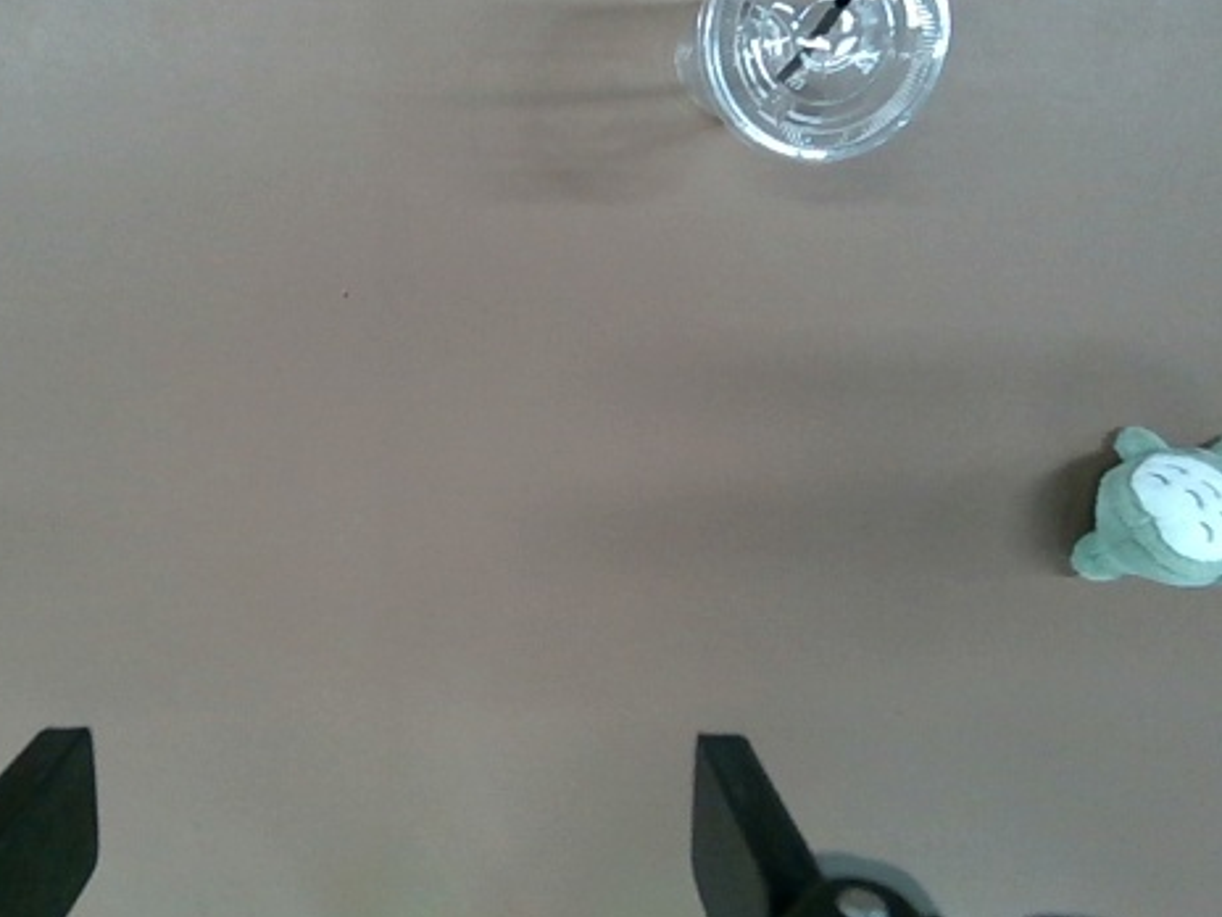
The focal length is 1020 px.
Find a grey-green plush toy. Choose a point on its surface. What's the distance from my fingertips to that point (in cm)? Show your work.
Where the fingertips would meet: at (405, 760), depth: about 16.4 cm
Grey-green plush toy: at (1189, 517), depth: about 54.2 cm
Forward = object depth - fingertip depth = 54.2 - 16.4 = 37.8 cm
Right of the fingertips: about 39.6 cm
Down from the fingertips: about 1.0 cm
Distance = sqrt(forward^2 + right^2 + down^2) = sqrt(37.8^2 + 39.6^2 + 1.0^2) = 54.8 cm
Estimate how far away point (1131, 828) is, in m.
0.67
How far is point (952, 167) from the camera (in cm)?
56.0
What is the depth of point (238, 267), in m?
0.56
